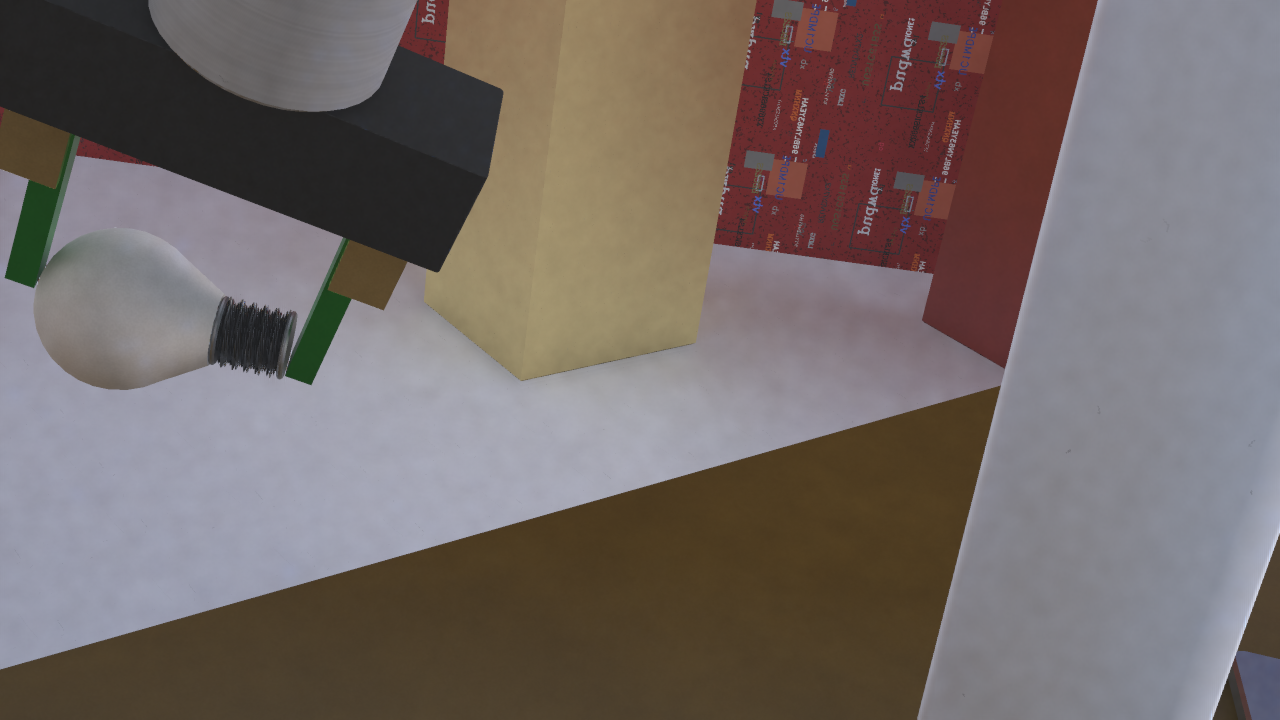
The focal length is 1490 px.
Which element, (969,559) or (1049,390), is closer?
(1049,390)

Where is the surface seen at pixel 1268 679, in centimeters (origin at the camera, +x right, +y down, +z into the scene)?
(33.8, 17.2, 80.1)

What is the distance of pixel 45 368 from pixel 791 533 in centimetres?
167.6

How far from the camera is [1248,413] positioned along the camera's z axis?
1.007 ft

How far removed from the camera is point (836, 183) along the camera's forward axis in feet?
9.859

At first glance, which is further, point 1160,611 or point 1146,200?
point 1160,611

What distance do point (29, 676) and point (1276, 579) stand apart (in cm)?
71.2

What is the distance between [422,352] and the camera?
2.457 metres

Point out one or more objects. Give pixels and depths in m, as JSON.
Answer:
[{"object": "bulb", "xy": [148, 315], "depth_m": 0.500}]

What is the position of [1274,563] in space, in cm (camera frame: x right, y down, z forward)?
(39.8, 12.8, 93.4)

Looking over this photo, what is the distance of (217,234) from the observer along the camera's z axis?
2758mm

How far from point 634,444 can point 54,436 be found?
836 mm

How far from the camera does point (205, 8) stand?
1.327ft

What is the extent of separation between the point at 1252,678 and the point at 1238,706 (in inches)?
0.87

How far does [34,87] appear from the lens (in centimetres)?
43.2

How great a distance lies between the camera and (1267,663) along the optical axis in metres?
0.814

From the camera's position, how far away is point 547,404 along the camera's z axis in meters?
2.360

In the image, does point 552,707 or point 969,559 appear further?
point 552,707
